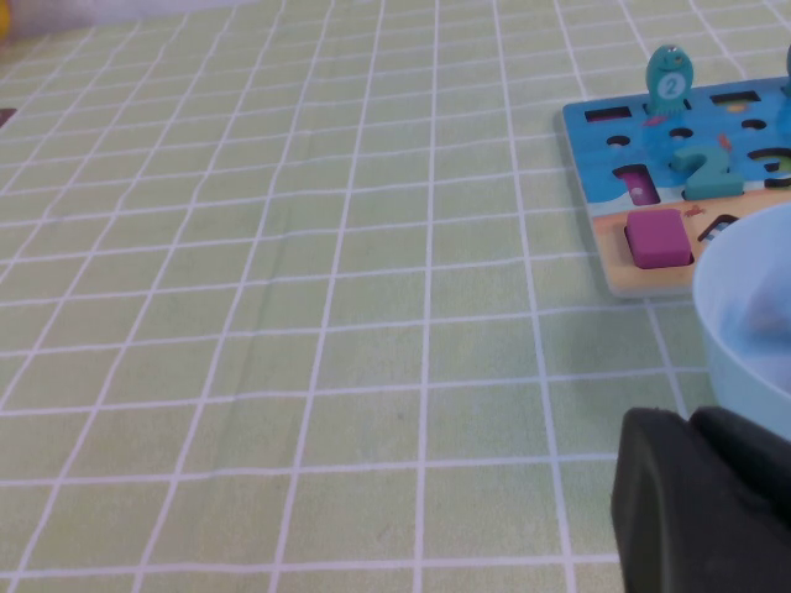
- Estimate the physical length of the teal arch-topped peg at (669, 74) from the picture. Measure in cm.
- Around 3.7 cm.
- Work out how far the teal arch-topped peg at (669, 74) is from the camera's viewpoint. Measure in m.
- Around 0.414 m.
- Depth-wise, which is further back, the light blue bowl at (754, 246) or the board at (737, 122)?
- The board.
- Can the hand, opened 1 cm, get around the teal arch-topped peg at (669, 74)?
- No.
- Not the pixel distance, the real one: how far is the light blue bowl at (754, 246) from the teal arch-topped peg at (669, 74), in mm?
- Around 165 mm.
